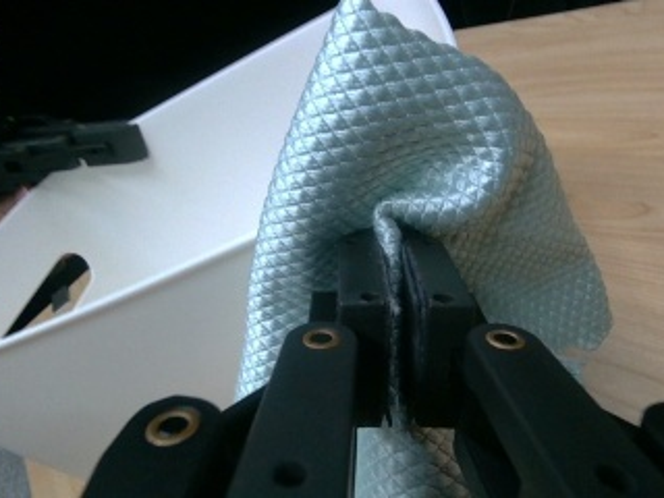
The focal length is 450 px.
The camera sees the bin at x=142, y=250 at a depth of 33 centimetres.
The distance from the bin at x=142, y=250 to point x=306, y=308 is 27 centimetres.
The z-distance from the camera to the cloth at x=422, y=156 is 9 centimetres.
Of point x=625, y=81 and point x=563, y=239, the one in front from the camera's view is point x=563, y=239.
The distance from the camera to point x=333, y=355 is 7 centimetres.
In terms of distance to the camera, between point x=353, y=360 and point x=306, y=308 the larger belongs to point x=306, y=308.
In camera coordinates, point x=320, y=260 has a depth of 10 centimetres.
